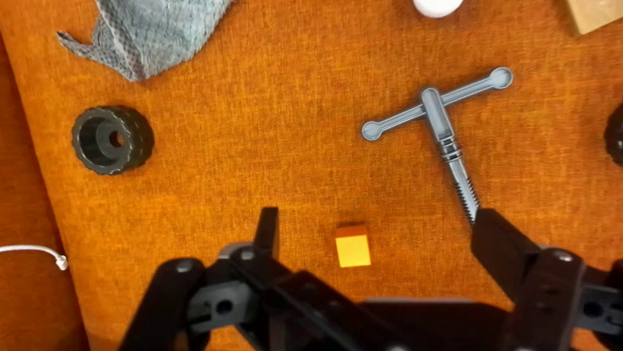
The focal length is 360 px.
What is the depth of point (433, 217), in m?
0.292
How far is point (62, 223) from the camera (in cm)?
35.3
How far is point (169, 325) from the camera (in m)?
0.084
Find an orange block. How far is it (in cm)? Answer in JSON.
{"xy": [351, 235], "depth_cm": 28.0}
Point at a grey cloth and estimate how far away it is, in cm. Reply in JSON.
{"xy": [150, 32], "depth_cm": 27.3}
